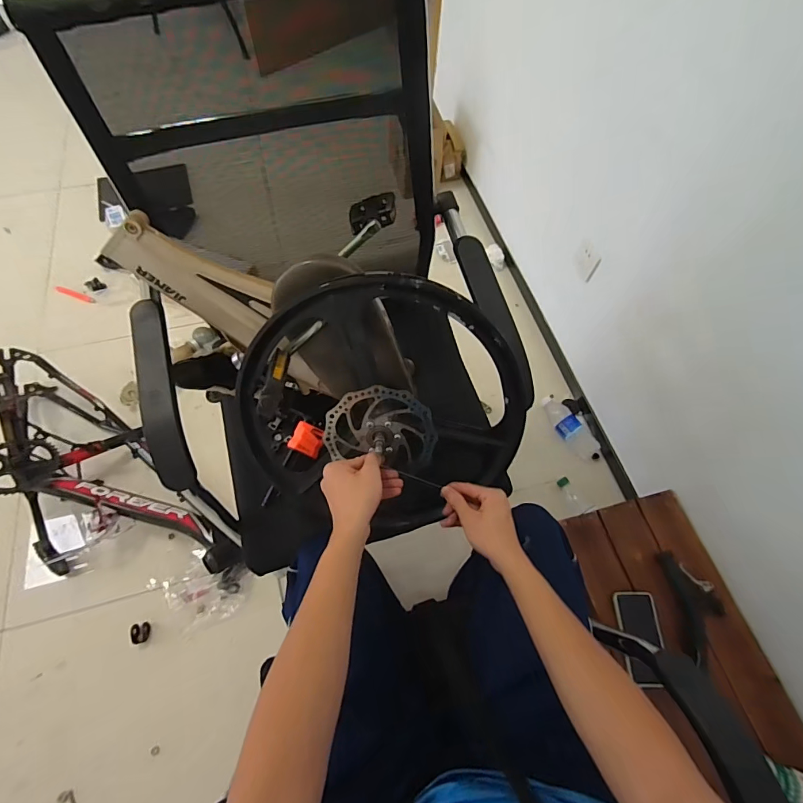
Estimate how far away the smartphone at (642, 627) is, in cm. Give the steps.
Edges: (631, 591), (651, 689)
Physical size across the view ≈ 19.6 cm
Size in the image = √((651 − 631)² + (689 − 591)²) = 100 px
Focal length ≈ 420 px
Depth = focal length × physical size / size in the image = 420 × 19.6 / 100 = 82.3 cm
